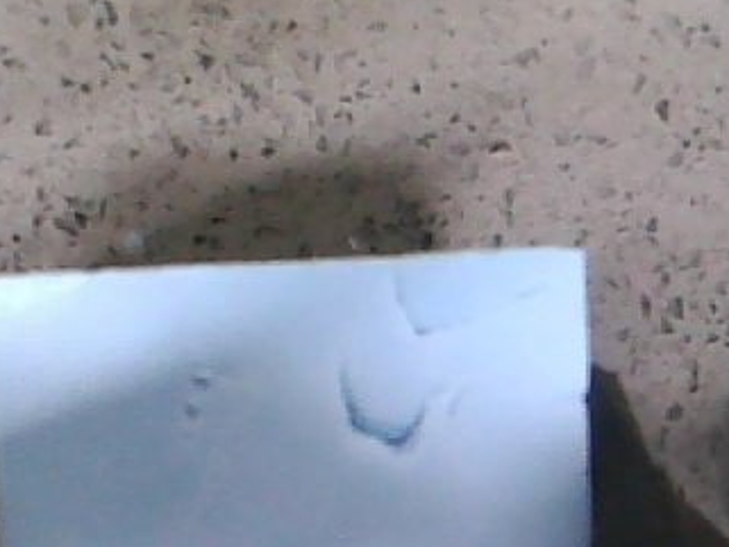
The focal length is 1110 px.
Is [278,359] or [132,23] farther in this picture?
[132,23]

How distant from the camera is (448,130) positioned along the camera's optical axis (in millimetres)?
168

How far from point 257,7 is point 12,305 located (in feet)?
0.262

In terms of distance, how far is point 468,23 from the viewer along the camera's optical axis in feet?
0.555

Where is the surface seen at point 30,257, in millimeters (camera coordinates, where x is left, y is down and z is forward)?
(48, -2, 160)

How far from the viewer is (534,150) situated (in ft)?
0.558

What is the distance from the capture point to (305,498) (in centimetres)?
10.2

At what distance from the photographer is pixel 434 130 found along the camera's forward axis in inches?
6.62

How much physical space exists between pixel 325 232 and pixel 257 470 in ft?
0.225

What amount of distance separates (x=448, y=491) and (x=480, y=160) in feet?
0.247

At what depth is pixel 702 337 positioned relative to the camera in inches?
6.81

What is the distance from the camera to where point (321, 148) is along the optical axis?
16.6cm

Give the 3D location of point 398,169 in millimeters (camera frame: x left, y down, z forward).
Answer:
(-5, -16, 167)

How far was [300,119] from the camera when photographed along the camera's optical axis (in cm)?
16.5

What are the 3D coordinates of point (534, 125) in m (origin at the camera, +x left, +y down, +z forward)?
(-0.026, -0.022, 0.170)

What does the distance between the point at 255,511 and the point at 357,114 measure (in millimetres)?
80

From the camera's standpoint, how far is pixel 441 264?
106mm

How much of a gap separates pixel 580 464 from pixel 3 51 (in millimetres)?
103

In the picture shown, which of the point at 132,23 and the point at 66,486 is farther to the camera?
the point at 132,23

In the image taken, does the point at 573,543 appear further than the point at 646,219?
No

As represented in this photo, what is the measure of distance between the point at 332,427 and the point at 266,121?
0.240 feet
